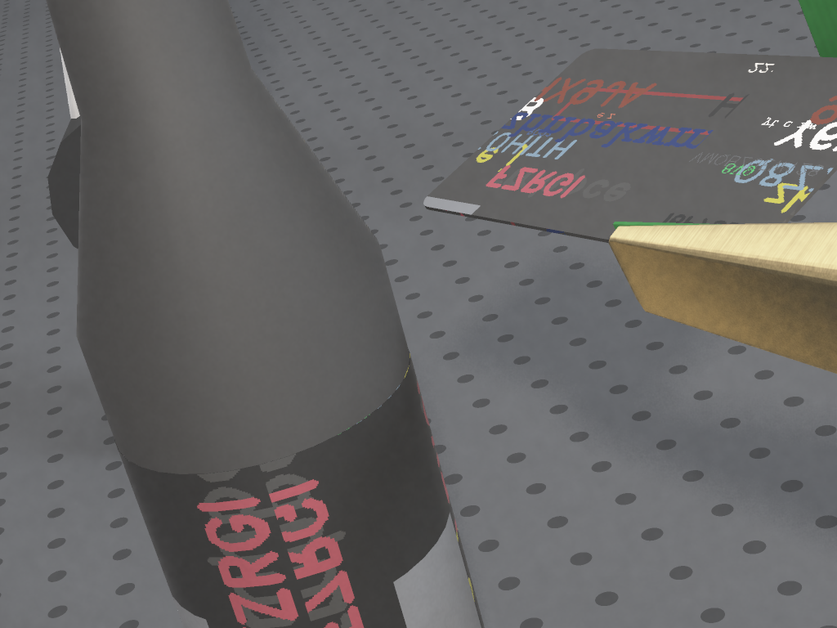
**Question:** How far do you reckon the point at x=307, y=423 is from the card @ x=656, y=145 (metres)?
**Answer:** approximately 0.08 m

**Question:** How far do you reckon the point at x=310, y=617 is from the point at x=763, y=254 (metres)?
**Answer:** approximately 0.12 m

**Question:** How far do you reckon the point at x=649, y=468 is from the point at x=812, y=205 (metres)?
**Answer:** approximately 0.19 m

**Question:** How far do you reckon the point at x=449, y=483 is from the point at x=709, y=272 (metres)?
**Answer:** approximately 0.26 m

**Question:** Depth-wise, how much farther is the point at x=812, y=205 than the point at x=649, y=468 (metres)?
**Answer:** approximately 0.15 m

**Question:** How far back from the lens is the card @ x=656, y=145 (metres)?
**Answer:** approximately 0.28 m

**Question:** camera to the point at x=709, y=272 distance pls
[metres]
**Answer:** approximately 0.23 m

